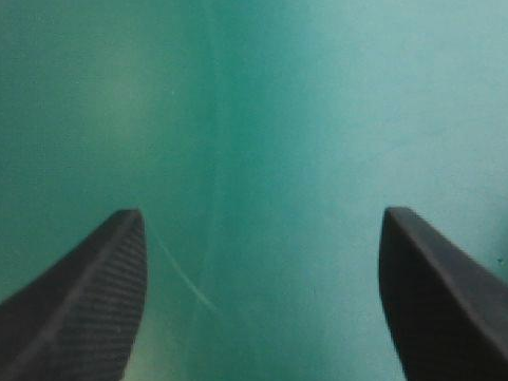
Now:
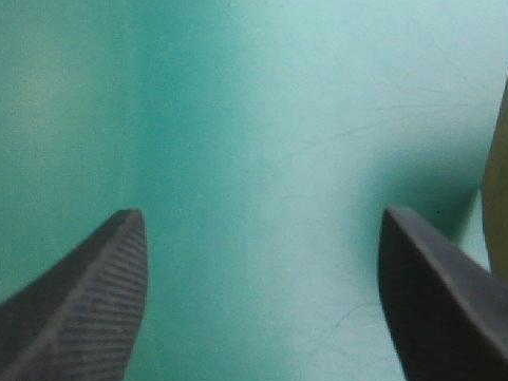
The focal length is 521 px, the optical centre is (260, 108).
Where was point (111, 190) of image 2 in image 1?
[201, 189]
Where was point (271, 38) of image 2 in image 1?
[352, 39]
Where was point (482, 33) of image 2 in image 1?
out of view
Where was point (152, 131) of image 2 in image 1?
[238, 132]
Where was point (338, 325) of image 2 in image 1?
hidden
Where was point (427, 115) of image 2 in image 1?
out of view
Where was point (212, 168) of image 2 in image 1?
[297, 168]
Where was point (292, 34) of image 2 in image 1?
[372, 35]
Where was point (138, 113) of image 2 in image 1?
[224, 115]
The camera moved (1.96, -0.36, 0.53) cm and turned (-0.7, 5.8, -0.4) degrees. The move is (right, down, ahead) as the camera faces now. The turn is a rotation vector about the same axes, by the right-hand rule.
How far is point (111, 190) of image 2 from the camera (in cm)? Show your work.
In image 1: (201, 189)
Lens distortion: small
Without the rotation = (201, 189) rotated by (0.7, -5.8, 0.4) degrees = (146, 183)
Shift in x = 146 − 111 = 35 px
Pixels from centre = 146 − 260 = -114 px
Depth = (focal length × move right − pixels from centre × move ahead) / shift = (521 × 1.96 − (-114) × 0.53) / 35 = (1021.16 − (-60.42)) / 35 = 1081.58 / 35 = 30.9 cm
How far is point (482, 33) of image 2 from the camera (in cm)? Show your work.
In image 1: out of view, so can't triangulate
Estimated depth ≈ 38.6 cm
